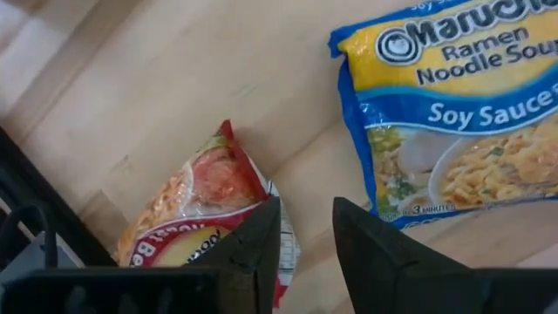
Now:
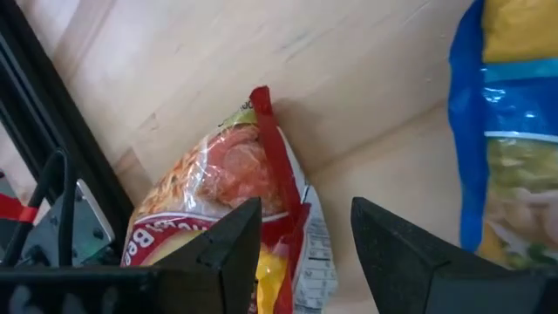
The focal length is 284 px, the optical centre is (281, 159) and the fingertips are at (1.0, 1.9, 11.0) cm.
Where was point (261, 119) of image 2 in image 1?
[229, 142]
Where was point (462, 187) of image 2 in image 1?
[360, 161]
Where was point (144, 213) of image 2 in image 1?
[143, 229]
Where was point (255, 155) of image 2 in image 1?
[229, 167]
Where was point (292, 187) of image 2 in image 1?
[259, 186]
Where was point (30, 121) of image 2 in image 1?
out of view
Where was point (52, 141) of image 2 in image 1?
[12, 201]
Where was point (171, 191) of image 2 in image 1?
[165, 207]
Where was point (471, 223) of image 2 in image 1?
[369, 181]
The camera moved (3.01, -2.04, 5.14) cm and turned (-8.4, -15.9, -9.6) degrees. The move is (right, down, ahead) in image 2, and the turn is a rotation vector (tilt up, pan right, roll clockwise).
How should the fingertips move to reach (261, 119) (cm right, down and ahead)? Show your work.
Same point in image 1: (229, 142)
Lens distortion: small
With the camera's turn undone = (229, 142) rotated by (8.4, 15.9, 9.6) degrees = (315, 98)
Parallax in x = 315 - 261 = 54 px
Pixels from centre = 315 - 281 = 34 px
Depth = (focal length · move right - pixels from centre · move ahead) / parallax = (284 · 3.01 - 34 · 5.14) / 54 = (854.84 - 174.76) / 54 = 680.08 / 54 = 12.6 cm
Right of the camera = (x - centre x) · depth / focal length = (261 - 281) · 12.6 / 284 = -0.9 cm
Down from the camera = (y - centre y) · depth / focal length = (119 - 159) · 12.6 / 284 = -1.8 cm
Offset = (right, down, depth) - fingertips = (-0.9, -1.8, 12.6) - (1.0, 1.9, 11.0) = (-1.9, -3.7, 1.6) cm
Between the fingers? no
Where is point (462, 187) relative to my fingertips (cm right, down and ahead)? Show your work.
Same point in image 1: (360, 161)
Lens distortion: small
With the camera's turn undone = (360, 161) rotated by (8.4, 15.9, 9.6) degrees = (457, 139)
Parallax in y = 139 - 187 = -48 px
Pixels from centre = 139 - 159 = -20 px
Depth = (focal length · move down - pixels from centre · move ahead) / parallax = (284 · (-2.04) - (-20) · 5.14) / (-48) = (-579.36 - (-102.8)) / (-48) = -476.56 / (-48) = 9.9 cm
Right of the camera = (x - centre x) · depth / focal length = (462 - 281) · 9.9 / 284 = 6.3 cm
Down from the camera = (y - centre y) · depth / focal length = (187 - 159) · 9.9 / 284 = 1.0 cm
Offset = (right, down, depth) - fingertips = (6.3, 1.0, 9.9) - (1.0, 1.9, 11.0) = (5.3, -0.9, -1.1) cm
Between the fingers? no
